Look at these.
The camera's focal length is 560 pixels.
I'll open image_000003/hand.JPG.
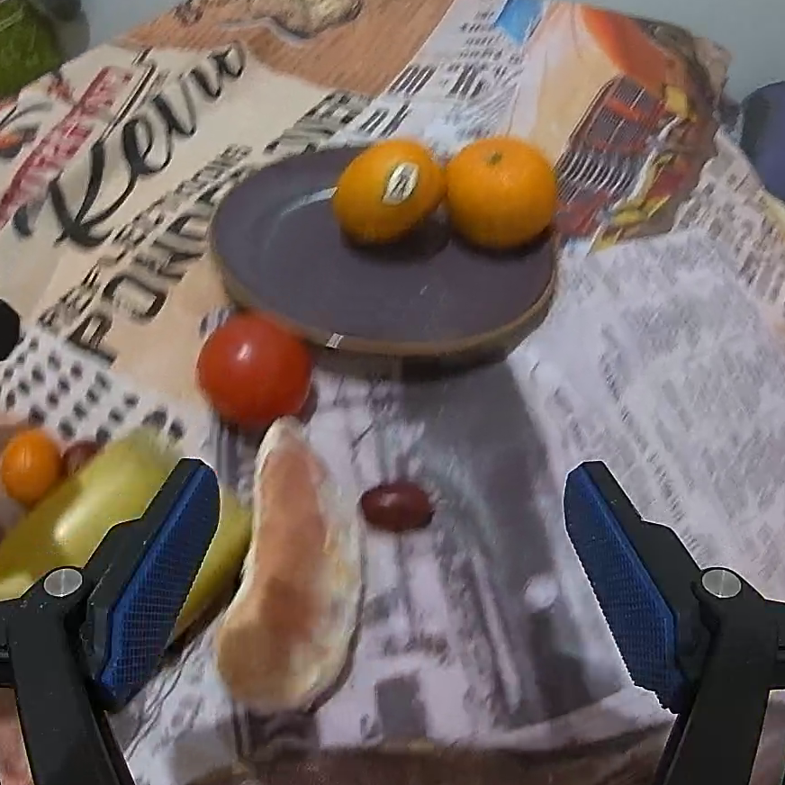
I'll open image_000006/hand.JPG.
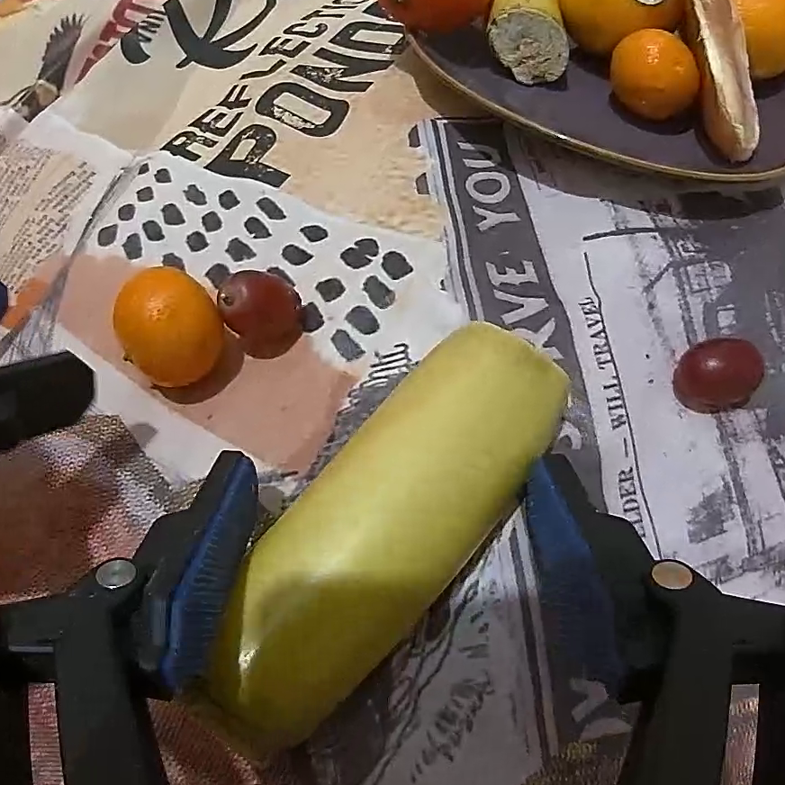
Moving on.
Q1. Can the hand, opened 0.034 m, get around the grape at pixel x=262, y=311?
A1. Yes

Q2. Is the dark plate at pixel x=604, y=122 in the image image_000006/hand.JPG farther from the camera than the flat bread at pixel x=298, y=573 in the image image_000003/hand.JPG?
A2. Yes

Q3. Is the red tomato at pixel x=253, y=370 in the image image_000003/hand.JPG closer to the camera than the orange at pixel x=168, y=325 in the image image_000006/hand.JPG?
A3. No

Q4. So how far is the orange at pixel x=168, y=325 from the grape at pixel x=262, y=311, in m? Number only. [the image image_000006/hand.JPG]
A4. 0.027

